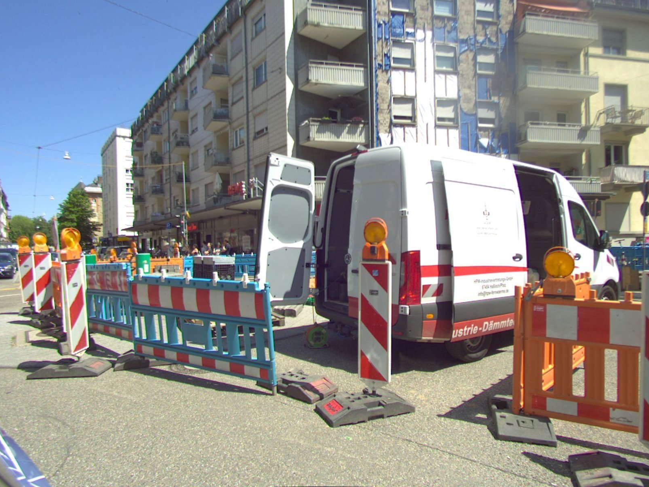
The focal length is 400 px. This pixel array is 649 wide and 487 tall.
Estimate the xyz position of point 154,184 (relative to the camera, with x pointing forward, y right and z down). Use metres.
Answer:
(42.14, -17.74, -5.95)

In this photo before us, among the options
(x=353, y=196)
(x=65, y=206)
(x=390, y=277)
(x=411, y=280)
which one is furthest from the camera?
(x=65, y=206)

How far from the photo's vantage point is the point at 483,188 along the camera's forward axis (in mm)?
4265

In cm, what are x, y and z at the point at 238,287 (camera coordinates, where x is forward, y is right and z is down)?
(831, -176, 88)

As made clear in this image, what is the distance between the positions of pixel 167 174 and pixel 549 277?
38144mm

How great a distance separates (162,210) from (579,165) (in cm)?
3963

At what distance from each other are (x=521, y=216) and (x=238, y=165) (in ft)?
72.2

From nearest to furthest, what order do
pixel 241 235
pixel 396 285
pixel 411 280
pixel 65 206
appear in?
pixel 411 280, pixel 396 285, pixel 241 235, pixel 65 206

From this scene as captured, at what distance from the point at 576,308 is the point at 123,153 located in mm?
65764

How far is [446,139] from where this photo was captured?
4.21 meters

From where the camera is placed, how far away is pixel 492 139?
461 centimetres

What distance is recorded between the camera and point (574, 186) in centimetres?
606

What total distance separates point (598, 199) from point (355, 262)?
12.2ft

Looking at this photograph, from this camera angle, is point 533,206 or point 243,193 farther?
point 243,193

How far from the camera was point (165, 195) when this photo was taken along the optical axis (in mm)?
39094

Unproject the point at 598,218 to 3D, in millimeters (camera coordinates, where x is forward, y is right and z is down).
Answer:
(5943, 4014, -355)

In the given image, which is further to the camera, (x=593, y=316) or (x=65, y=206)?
(x=65, y=206)

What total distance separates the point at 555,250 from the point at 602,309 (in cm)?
188

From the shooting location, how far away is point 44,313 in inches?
321

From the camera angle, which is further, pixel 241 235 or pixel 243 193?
pixel 241 235

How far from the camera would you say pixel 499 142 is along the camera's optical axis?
461 centimetres

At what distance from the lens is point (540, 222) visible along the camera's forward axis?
487 cm

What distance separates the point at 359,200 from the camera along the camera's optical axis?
5729 millimetres
